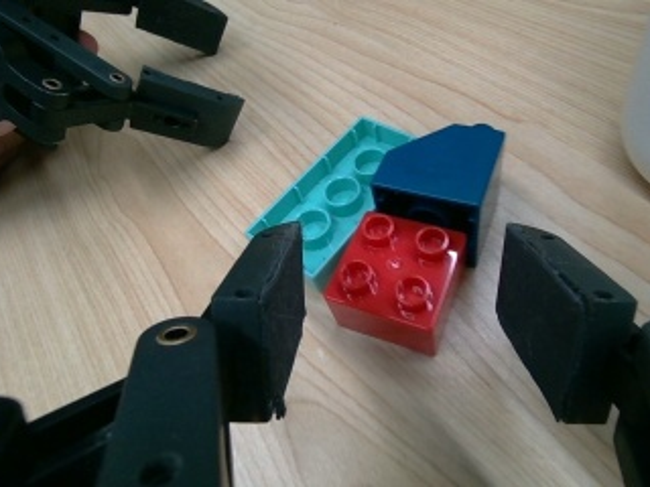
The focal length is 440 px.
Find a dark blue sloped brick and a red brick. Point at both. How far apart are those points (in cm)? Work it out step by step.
Dark blue sloped brick: pixel (441, 183), depth ≈ 12.0 cm
Red brick: pixel (397, 281), depth ≈ 11.9 cm
Gap across the image ≈ 2.9 cm
Depth gap = 12.0 - 11.9 = 0.1 cm
Total distance = √(gap across the image² + depth gap²) = √(2.9² + 0.1²) = 2.9 cm
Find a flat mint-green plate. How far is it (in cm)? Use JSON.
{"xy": [330, 203], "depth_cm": 14.7}
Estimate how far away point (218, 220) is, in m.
0.170
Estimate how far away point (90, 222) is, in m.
0.182
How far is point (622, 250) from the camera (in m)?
0.134
